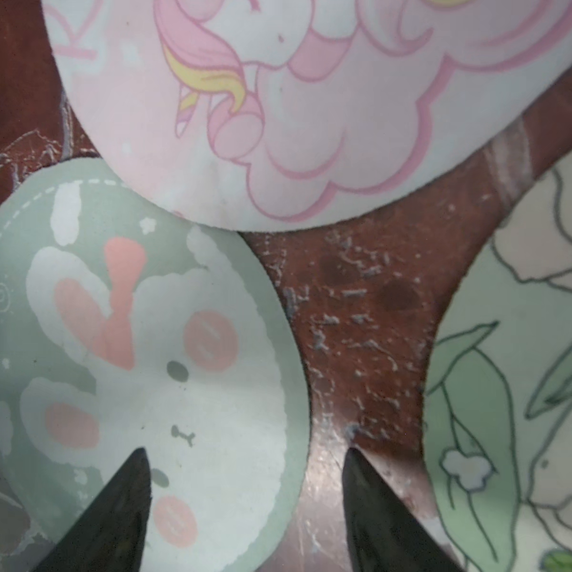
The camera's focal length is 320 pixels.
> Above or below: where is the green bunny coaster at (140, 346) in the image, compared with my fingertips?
above
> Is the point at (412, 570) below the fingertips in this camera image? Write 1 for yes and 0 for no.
1
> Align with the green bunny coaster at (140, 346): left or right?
left
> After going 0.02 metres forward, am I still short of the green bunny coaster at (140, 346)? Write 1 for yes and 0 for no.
1
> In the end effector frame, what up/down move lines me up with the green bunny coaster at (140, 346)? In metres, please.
up by 0.01
